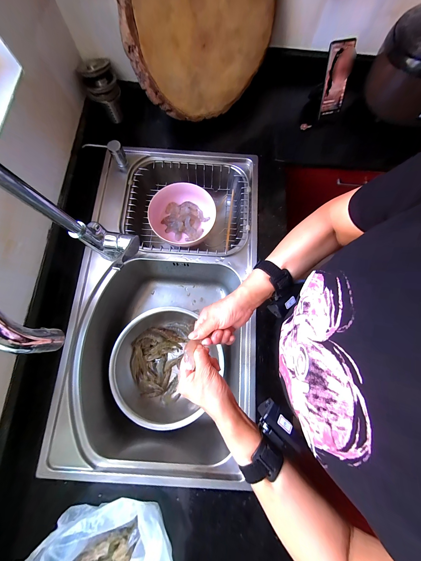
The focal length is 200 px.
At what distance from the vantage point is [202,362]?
12.28 inches

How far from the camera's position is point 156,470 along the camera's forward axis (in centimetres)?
41.3

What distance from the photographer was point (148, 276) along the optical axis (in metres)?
0.653

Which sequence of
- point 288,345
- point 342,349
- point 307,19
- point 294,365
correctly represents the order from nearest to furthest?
point 342,349, point 294,365, point 288,345, point 307,19

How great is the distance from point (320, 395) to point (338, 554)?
0.621 ft

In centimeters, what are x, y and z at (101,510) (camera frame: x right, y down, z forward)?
(-19.7, 41.8, 35.6)

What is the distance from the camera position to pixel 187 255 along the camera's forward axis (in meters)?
0.521

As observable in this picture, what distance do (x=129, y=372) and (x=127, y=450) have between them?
0.649 ft

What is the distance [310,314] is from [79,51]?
85.7cm

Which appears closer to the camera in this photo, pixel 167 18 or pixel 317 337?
pixel 317 337

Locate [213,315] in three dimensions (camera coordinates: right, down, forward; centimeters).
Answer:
(0.5, 5.9, 33.5)

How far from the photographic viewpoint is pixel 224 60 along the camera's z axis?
19.48 inches

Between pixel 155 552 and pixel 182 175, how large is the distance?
33.38 inches

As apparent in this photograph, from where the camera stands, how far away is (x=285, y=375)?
27.2cm

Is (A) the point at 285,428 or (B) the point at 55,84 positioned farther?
(B) the point at 55,84

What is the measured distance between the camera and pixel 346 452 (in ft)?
0.534

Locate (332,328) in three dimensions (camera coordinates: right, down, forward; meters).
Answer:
(0.123, 0.049, 0.199)

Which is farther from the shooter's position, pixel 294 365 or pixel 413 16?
pixel 413 16

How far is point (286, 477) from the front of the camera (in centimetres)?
25.3

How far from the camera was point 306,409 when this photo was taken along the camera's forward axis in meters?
0.203

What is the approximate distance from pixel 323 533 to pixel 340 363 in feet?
0.695

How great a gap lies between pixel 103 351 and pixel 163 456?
0.335 m

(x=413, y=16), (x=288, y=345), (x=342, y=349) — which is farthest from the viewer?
(x=413, y=16)
